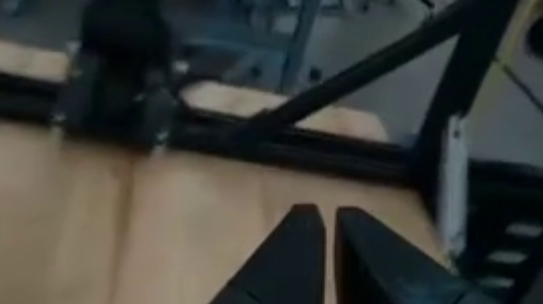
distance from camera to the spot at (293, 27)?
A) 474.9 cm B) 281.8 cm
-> B
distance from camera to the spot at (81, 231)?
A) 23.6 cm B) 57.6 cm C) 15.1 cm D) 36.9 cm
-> B
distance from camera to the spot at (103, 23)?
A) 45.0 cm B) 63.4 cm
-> B
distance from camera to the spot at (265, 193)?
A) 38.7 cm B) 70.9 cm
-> B
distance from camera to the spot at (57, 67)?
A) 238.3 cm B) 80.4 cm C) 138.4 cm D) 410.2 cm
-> B
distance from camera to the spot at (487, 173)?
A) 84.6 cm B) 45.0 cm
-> A
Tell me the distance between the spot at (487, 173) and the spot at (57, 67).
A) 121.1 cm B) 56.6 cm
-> B
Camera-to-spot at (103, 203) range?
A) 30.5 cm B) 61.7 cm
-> B
